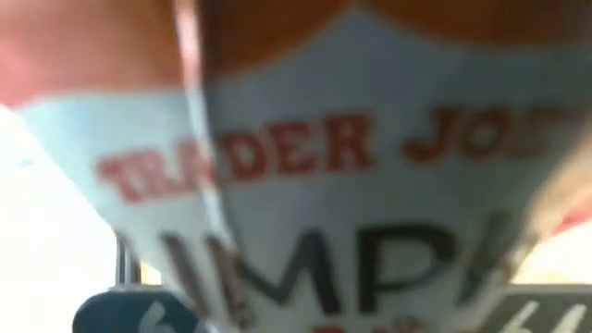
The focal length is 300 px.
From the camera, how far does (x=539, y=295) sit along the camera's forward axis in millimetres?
35

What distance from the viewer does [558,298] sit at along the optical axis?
0.115 feet

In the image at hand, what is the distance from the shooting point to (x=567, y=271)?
300 millimetres

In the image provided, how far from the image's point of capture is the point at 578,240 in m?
0.313

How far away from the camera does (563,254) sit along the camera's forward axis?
0.308 metres

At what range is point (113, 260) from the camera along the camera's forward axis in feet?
1.208
